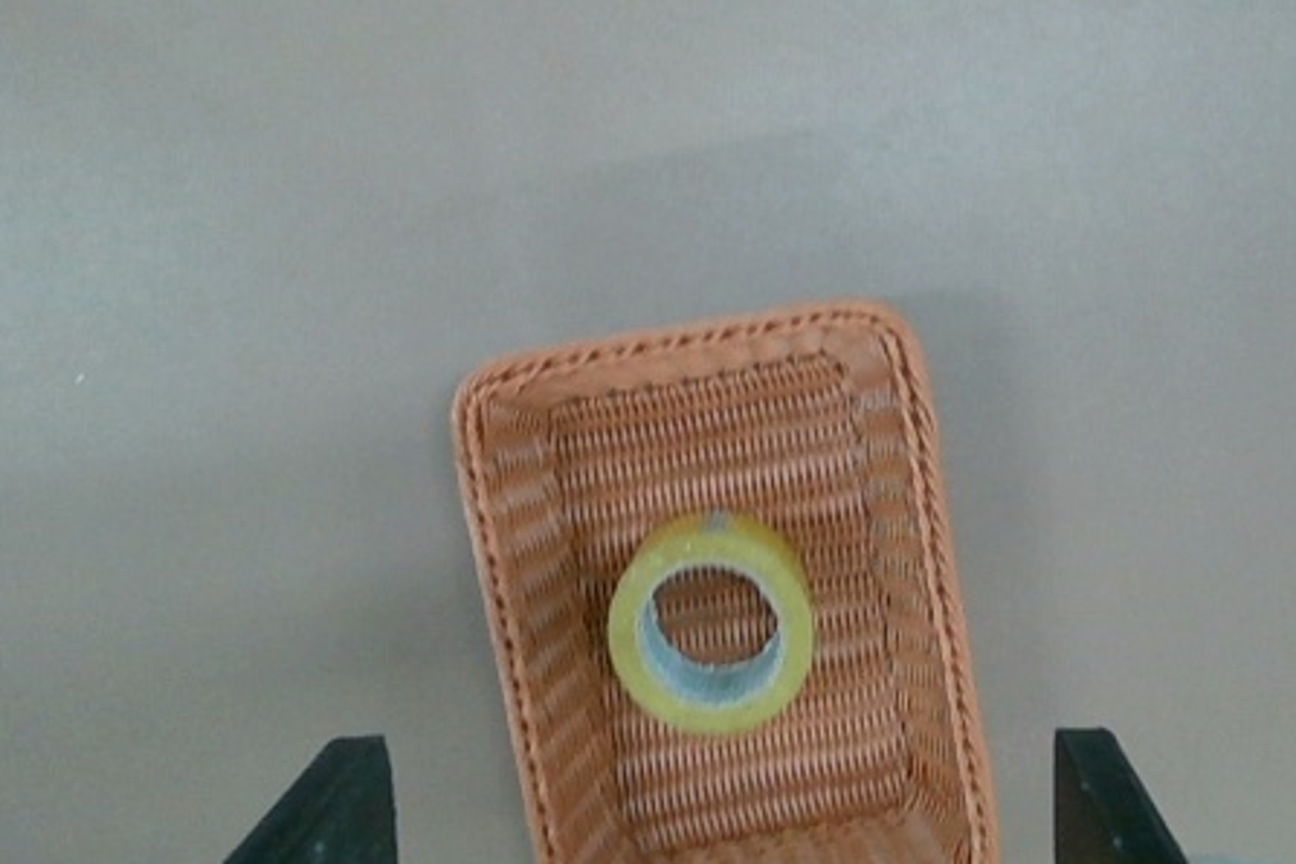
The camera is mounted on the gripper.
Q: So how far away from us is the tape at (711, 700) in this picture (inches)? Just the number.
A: 23.9
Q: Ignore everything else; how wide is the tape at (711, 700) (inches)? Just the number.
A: 4.3
